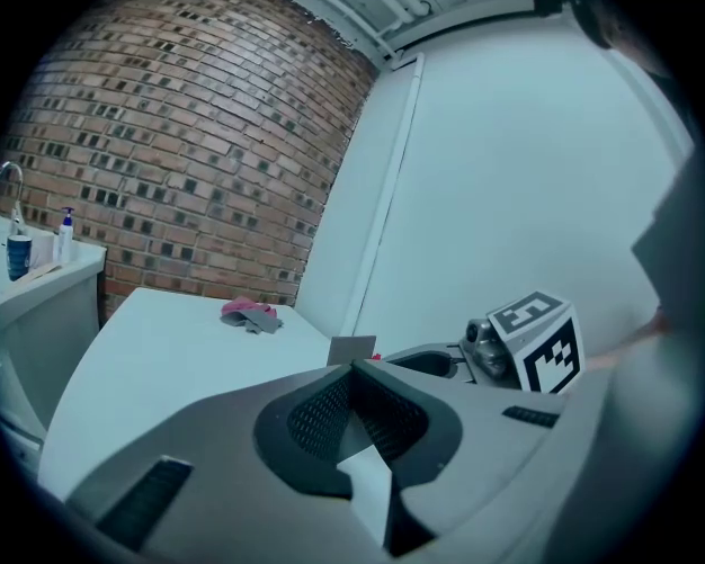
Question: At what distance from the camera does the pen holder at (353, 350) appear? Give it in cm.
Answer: 21.9 centimeters.

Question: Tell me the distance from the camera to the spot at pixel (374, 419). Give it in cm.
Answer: 8.1 centimeters.

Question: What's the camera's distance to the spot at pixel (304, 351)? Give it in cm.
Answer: 42.9 centimeters.

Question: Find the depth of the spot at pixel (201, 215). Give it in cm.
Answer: 47.4 centimeters.

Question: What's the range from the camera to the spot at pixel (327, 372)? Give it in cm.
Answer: 9.4 centimeters.

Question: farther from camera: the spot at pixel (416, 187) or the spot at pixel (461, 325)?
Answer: The spot at pixel (416, 187).

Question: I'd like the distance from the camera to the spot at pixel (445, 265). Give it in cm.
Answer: 38.6 centimeters.

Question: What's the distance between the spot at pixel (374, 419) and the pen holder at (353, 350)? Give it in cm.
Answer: 13.9 centimeters.

